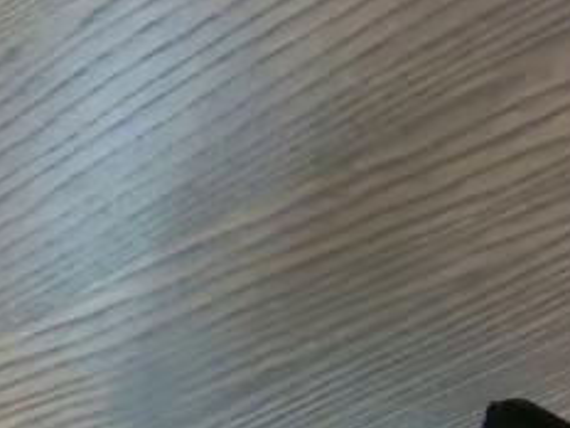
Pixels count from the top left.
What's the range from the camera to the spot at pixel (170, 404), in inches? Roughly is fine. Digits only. 15
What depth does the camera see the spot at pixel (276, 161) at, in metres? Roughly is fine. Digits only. 0.38
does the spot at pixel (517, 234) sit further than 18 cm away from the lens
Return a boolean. true
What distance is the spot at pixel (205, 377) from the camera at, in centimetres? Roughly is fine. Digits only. 39
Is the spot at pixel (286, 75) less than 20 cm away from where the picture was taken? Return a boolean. false
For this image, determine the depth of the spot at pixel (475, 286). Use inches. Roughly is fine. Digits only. 15
